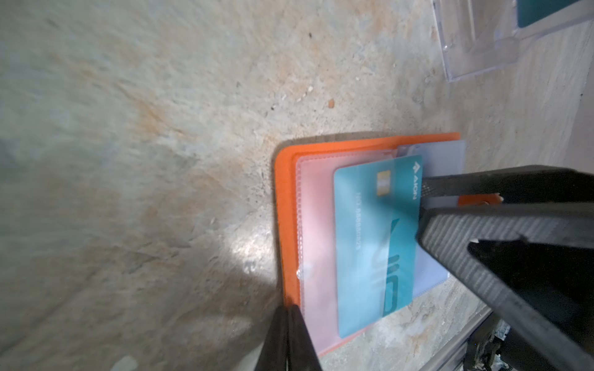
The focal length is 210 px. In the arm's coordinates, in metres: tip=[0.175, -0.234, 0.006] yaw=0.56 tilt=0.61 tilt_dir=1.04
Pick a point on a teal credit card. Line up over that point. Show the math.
Teal credit card: at (369, 240)
Going straight down, the gripper lands at: (280, 312)
Offset right in the picture ≈ 0.045 m
Offset up in the picture ≈ 0.028 m
Picture right, in the arm's axes = (cos(yaw), sin(yaw)) = (cos(0.56), sin(0.56)) = (0.847, 0.531)
Picture up, in the arm's axes = (-sin(yaw), cos(yaw)) = (-0.531, 0.847)
Move = offset right × picture right + offset up × picture up = 0.045 × (0.847, 0.531) + 0.028 × (-0.531, 0.847) = (0.023, 0.048) m
Goal = tip + move = (0.175, -0.234) + (0.023, 0.048) = (0.198, -0.186) m
Length of the move = √(0.023² + 0.048²) = 0.053 m
Lined up to begin with (within 0.02 m)? 0.053 ≥ 0.02, so no
